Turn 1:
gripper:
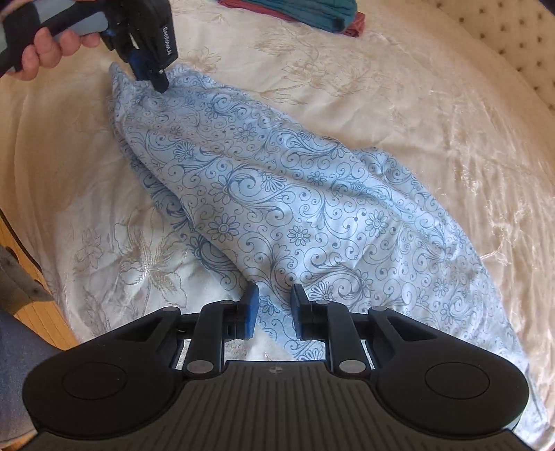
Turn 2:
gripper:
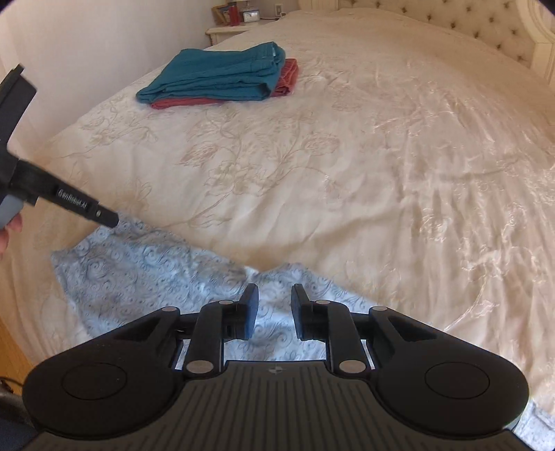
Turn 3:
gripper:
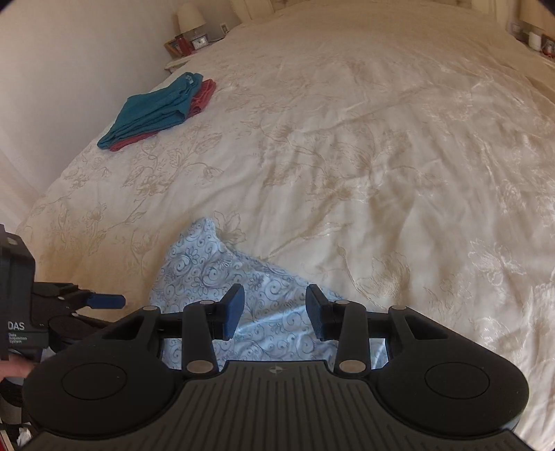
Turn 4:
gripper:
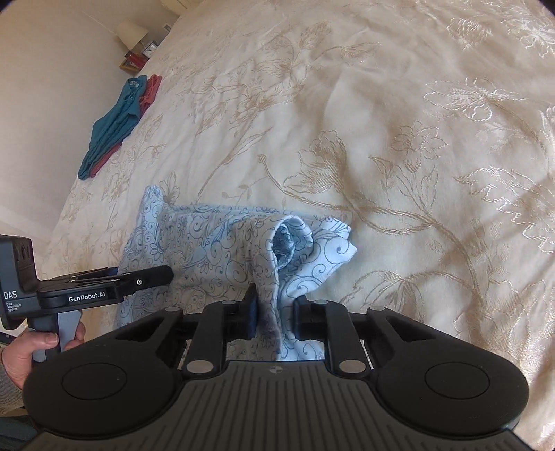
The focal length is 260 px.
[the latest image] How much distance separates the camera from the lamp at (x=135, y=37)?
roughly 1.302 m
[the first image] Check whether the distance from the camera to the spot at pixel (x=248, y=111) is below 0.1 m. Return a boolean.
false
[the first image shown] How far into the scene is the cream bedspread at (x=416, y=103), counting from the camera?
roughly 0.322 m
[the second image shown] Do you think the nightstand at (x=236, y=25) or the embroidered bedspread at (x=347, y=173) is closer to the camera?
the embroidered bedspread
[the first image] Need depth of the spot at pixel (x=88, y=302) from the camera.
roughly 0.147 m
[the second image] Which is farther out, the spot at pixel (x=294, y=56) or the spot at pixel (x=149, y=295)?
the spot at pixel (x=294, y=56)
